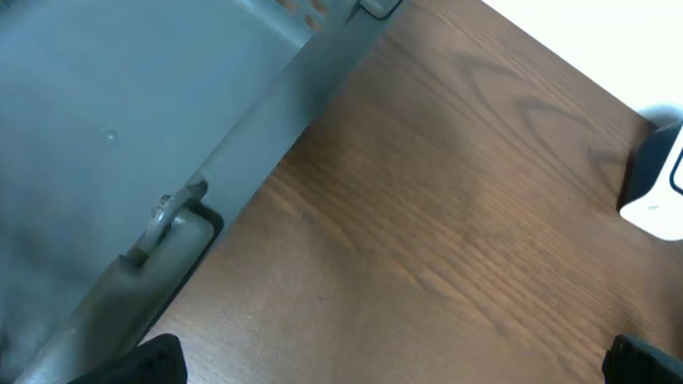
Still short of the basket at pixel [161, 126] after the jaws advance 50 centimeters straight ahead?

no

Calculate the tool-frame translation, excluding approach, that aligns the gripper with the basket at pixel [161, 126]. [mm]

You'd move 203 millimeters to the left and 32 millimeters down.

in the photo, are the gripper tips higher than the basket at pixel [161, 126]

No.

